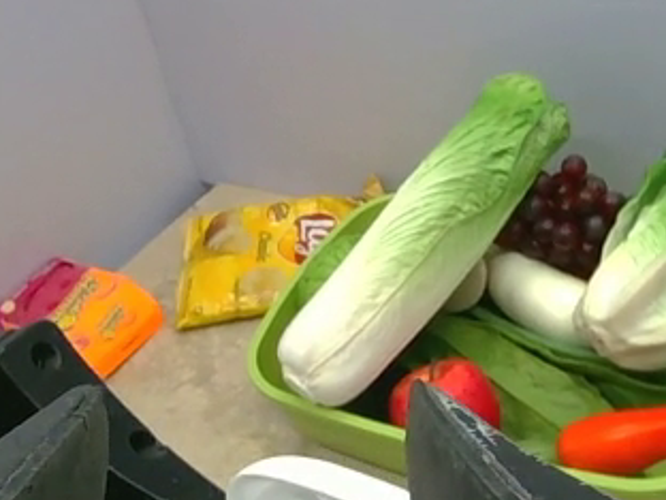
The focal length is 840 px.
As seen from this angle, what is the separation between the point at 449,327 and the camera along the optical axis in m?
0.670

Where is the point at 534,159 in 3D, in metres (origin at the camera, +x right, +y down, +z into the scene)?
(0.149, -0.067, 0.644)

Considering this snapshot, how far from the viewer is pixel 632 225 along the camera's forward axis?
59.7cm

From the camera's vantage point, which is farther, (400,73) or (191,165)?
(191,165)

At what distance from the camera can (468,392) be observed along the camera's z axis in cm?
57.8

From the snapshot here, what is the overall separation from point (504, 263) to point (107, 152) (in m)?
0.491

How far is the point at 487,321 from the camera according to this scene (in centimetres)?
67.1

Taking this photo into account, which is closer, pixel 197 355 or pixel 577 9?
pixel 577 9

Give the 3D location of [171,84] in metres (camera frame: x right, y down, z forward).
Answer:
(-0.191, -0.194, 0.989)

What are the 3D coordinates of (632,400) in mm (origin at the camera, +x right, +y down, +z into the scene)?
(205, 104, 591)

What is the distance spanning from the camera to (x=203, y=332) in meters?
0.813

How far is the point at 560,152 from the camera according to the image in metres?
0.738

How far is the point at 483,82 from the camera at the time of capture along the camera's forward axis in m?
0.747

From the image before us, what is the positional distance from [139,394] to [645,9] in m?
0.521

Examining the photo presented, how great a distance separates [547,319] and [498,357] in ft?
0.150

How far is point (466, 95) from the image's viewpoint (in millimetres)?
765

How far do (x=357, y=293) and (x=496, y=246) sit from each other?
159 mm

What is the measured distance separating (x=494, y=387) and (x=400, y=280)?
0.110 m

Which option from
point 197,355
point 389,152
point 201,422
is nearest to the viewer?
point 201,422

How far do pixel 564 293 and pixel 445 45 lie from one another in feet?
0.811

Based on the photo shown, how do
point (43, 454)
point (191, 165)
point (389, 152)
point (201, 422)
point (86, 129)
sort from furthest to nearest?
point (191, 165), point (86, 129), point (389, 152), point (201, 422), point (43, 454)

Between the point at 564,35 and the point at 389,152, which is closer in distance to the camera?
the point at 564,35

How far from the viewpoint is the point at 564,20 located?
673 mm
